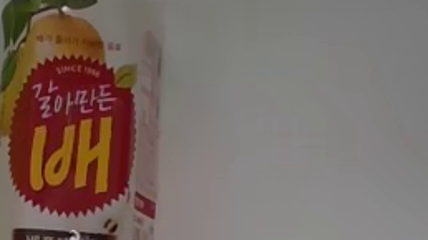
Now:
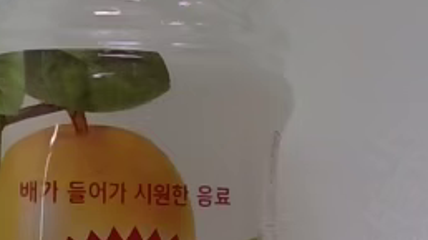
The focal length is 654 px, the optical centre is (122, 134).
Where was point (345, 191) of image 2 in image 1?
[206, 70]
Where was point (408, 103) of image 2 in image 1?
[241, 25]
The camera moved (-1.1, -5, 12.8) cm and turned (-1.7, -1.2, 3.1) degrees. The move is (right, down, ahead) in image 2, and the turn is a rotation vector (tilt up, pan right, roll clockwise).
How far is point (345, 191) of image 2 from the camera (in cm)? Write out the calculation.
In image 1: (206, 70)
Lens distortion: small
Corrected for the turn = (206, 70) rotated by (1.7, 1.2, -3.1) degrees = (216, 45)
Disparity in y = 45 - 191 = -146 px
Pixels from centre = 45 - 134 = -89 px
Depth = (focal length × move down - pixels from centre × move ahead) / disparity = (654 × (-5) - (-89) × 12.8) / (-146) = (-3270 - (-1139.2)) / (-146) = -2130.8 / (-146) = 14.6 cm
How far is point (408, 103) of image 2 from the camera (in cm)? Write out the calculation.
In image 1: (241, 25)
Lens distortion: small
Corrected for the turn = (241, 25) rotated by (1.7, 1.2, -3.1) degrees = (249, -2)
Disparity in x = 249 - 408 = -159 px
Pixels from centre = 249 - 122 = 127 px
Depth = (focal length × move right - pixels from centre × move ahead) / disparity = (654 × (-1.1) - 127 × 12.8) / (-159) = (-719.4 - 1625.6) / (-159) = -2345 / (-159) = 14.7 cm
